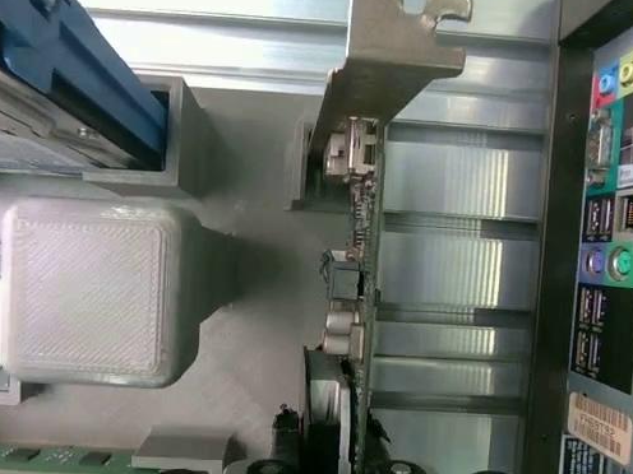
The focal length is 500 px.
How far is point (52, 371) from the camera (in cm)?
7.3
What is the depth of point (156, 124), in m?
0.16
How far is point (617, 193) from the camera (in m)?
0.18
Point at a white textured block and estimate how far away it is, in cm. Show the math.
Location: (101, 310)
Opposite edges: (4, 288), (196, 297)
Size in pixels = √((196 − 4)² + (297 − 288)²) = 192 px
True size ≈ 2.8 cm
Depth = focal length × true size ÷ size in pixels = 500 × 2.8 ÷ 192 = 7.3 cm
